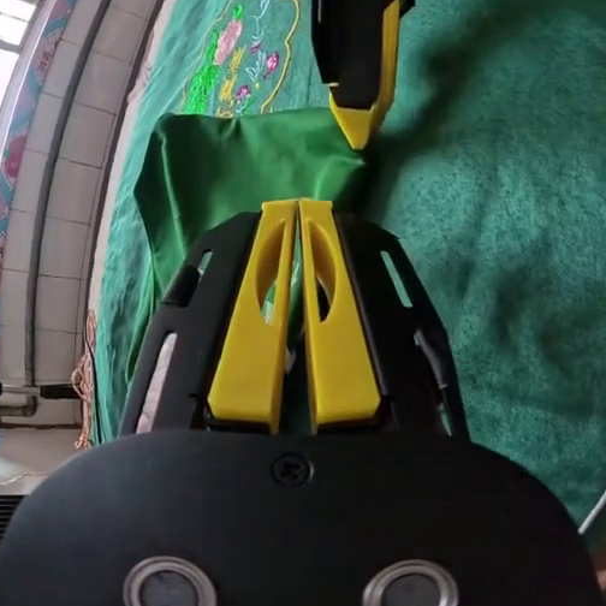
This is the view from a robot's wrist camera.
Q: What's the camera's distance to the spot at [88, 235]?
A: 1.67 m
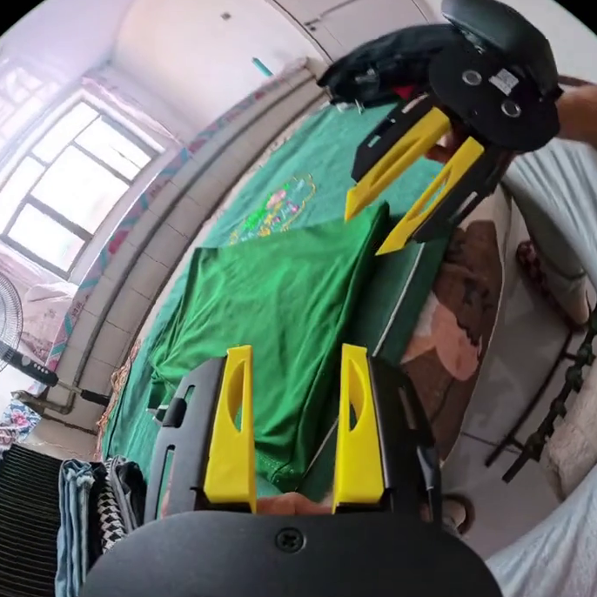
Q: What's the camera's distance to the spot at [302, 153]?
A: 1.02 m
